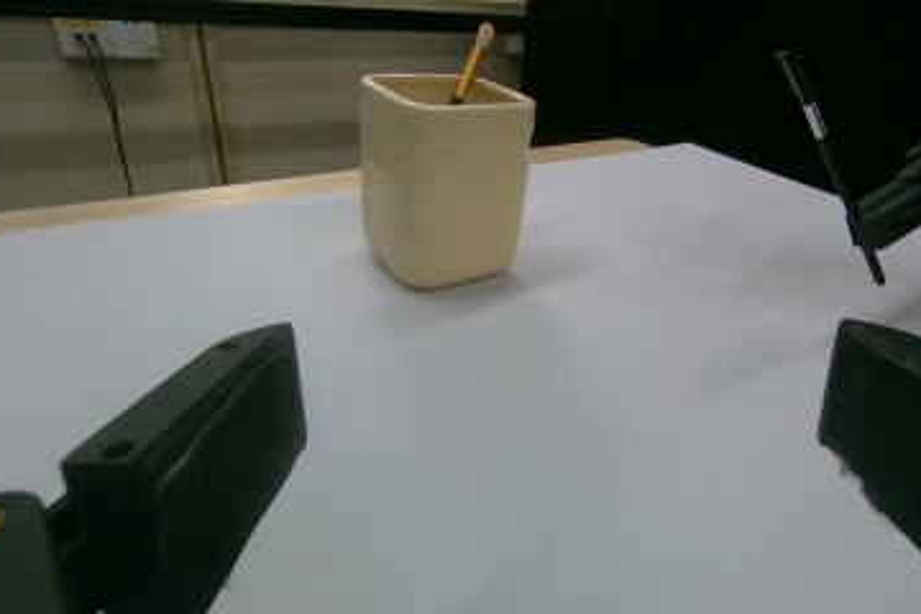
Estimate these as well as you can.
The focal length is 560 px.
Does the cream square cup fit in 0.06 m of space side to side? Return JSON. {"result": false}
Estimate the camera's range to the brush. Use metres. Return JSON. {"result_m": 0.342}
